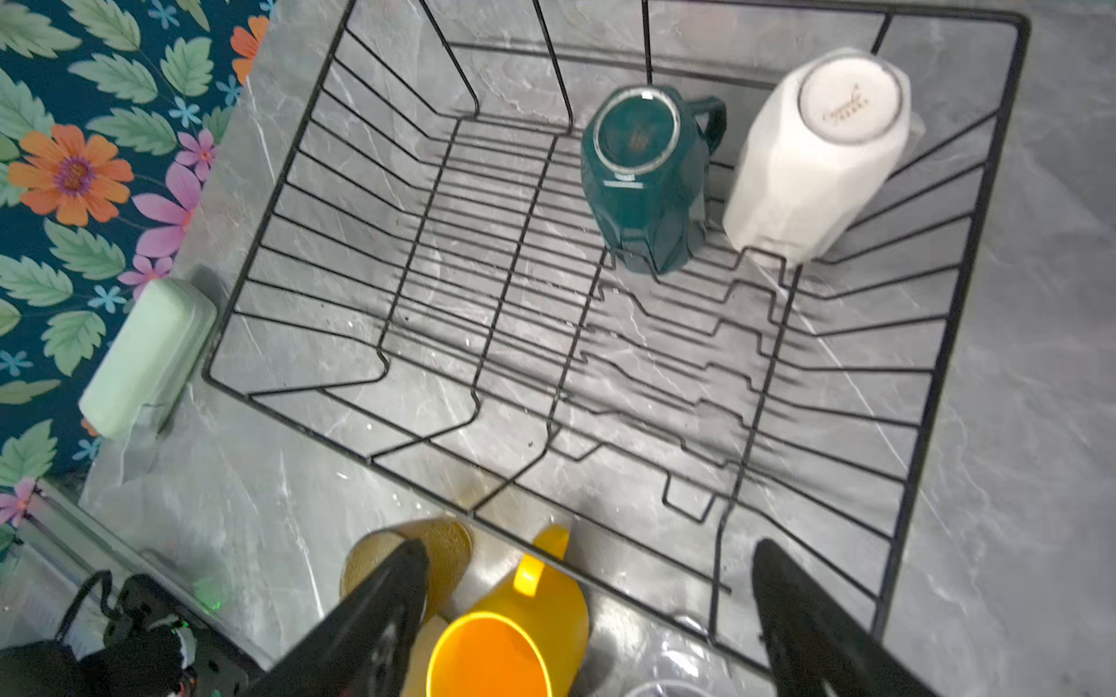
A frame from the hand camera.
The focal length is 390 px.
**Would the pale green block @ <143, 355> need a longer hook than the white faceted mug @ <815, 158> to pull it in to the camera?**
Yes.

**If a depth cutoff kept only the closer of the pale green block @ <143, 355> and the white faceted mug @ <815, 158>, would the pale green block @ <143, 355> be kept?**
No.

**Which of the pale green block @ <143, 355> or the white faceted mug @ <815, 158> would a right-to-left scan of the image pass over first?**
The white faceted mug.

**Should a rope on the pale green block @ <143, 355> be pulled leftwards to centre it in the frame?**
No.

